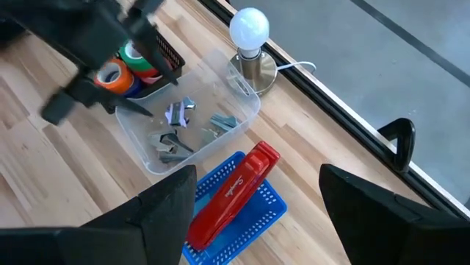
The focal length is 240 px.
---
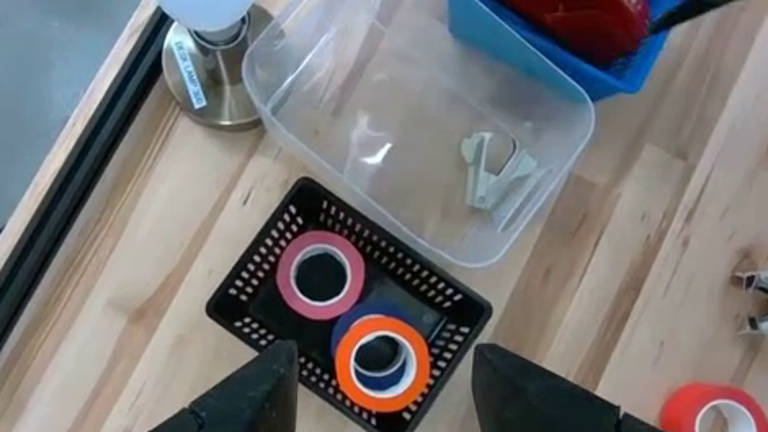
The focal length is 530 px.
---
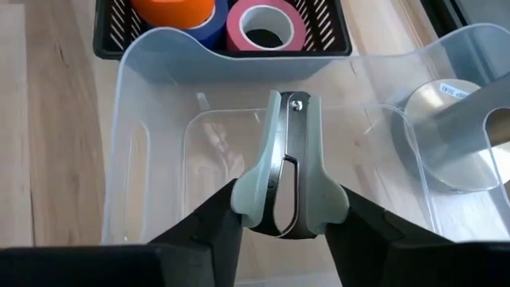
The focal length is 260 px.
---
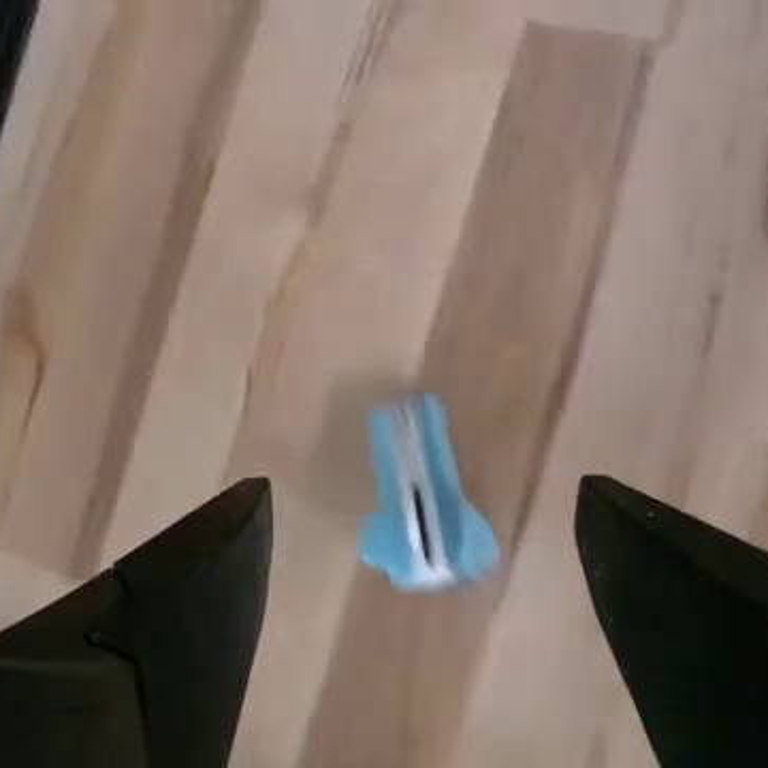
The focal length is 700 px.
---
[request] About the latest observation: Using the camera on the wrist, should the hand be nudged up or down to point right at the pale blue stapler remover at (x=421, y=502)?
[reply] Down, toward the pale blue stapler remover at (x=421, y=502).
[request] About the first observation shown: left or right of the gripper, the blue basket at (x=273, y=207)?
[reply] right
